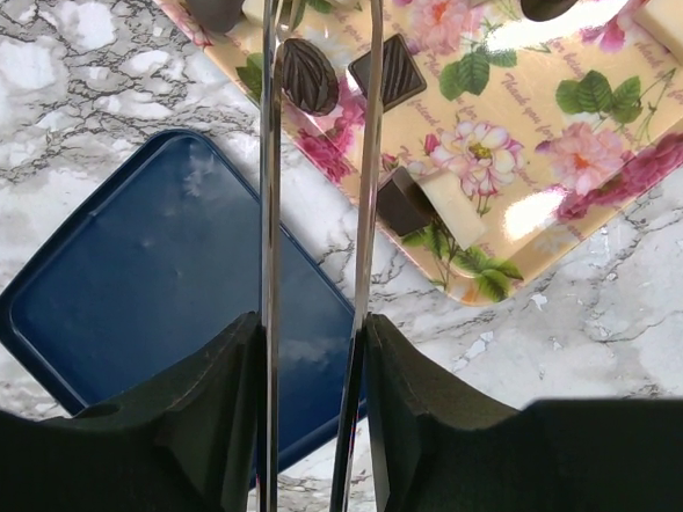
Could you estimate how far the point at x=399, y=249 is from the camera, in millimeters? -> 218 mm
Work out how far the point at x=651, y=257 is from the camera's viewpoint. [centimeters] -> 22.0 cm
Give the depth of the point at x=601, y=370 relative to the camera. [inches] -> 9.4 in
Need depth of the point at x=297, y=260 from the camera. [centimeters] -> 24.2 cm
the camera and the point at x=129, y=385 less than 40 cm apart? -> yes
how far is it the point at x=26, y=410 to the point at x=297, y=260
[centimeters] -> 22.4 cm
